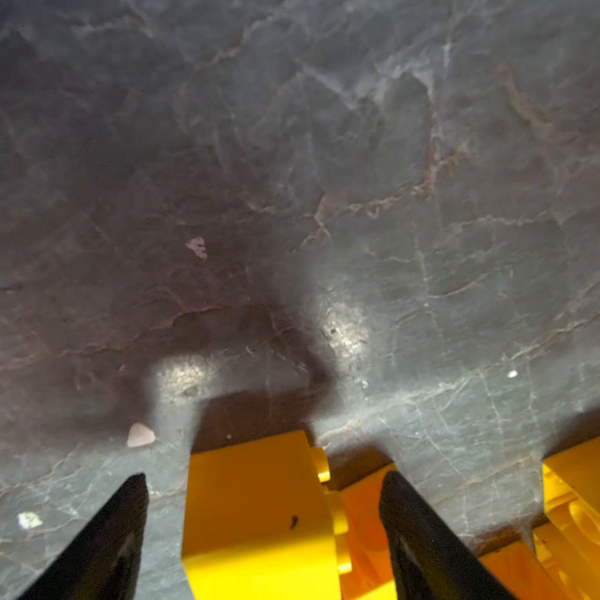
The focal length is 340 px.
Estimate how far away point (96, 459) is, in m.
0.11
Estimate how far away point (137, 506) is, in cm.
8.7
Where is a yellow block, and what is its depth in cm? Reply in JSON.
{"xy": [265, 523], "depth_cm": 8.8}
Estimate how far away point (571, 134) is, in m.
0.09
